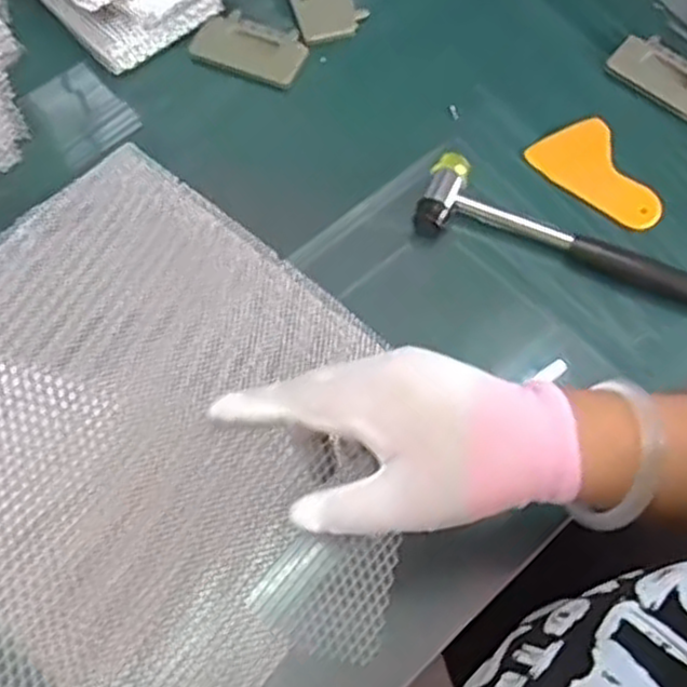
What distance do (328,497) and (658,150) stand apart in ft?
1.856

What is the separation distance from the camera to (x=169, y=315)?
1.835 feet

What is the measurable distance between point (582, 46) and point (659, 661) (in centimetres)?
65.3

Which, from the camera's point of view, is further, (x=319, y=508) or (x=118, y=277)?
(x=118, y=277)

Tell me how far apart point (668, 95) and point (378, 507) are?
0.440 meters

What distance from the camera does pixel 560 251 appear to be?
1.927 ft

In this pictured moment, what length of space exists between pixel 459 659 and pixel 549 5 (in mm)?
616

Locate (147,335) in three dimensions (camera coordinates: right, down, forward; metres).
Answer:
(-0.128, -0.005, 0.556)

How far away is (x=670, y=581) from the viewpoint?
0.315 metres

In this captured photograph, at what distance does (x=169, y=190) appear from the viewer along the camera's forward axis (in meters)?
0.594

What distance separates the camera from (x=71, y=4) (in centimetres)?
64.1

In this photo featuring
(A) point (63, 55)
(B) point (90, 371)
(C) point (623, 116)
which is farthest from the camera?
(C) point (623, 116)

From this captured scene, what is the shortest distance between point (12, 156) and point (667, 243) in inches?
25.04

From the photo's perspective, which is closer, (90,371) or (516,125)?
(90,371)

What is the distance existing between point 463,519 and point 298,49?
42.8 cm

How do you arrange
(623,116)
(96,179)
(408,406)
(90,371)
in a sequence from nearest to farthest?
(408,406), (90,371), (96,179), (623,116)

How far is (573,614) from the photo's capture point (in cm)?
34.6

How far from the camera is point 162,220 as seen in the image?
0.585 m

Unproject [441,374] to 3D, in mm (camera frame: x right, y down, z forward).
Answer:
(48, 15, 401)

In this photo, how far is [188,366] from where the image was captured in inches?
21.48

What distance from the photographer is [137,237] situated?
1.914 feet

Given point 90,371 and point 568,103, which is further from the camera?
point 568,103

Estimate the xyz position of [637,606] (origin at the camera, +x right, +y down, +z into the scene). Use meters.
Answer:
(0.114, 0.102, 0.317)
